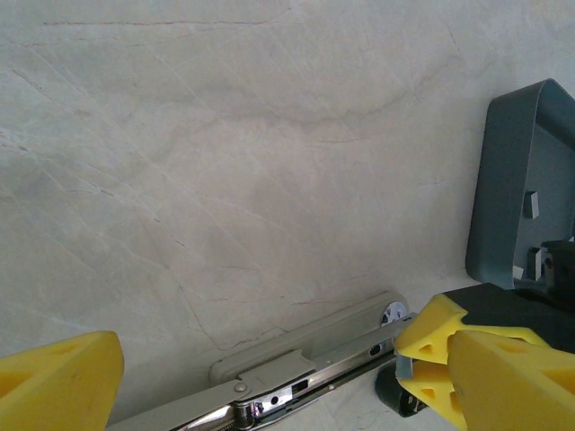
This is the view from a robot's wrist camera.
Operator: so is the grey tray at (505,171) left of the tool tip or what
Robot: No
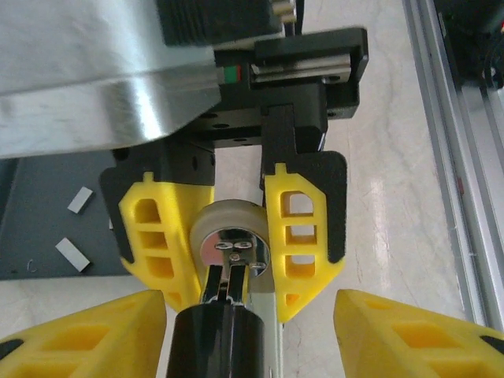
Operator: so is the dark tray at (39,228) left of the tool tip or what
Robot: Yes
